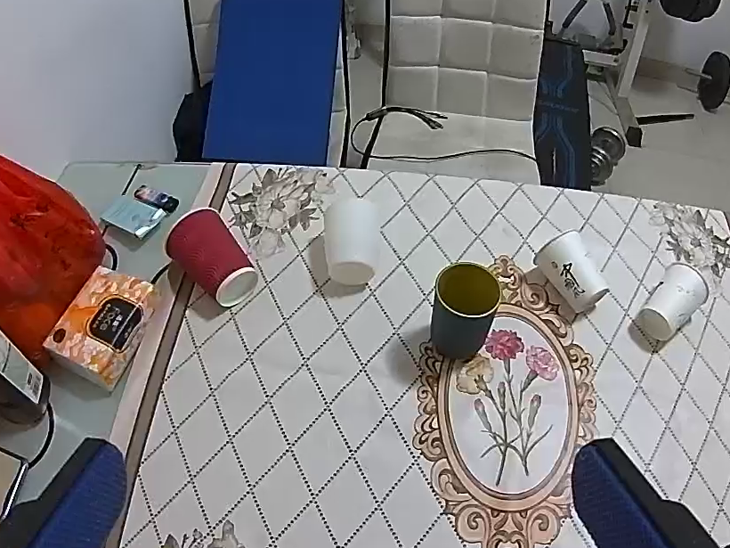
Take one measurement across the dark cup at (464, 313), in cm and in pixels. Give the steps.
Real size ≈ 11.4 cm
Edges: (459, 359), (471, 262)
Apparent size = sqrt((471 - 459)^2 + (359 - 262)^2) = 98 px
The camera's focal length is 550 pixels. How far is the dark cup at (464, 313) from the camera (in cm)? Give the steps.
Distance from the camera = focal length * real size / apparent size = 550 * 11.4 / 98 = 64.0 cm
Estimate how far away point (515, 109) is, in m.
1.38
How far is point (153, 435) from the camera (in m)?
0.60
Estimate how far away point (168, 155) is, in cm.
133.4
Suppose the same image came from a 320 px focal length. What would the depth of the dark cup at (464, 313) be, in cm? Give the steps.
Distance from the camera = focal length * real size / apparent size = 320 * 11.4 / 98 = 37.2 cm
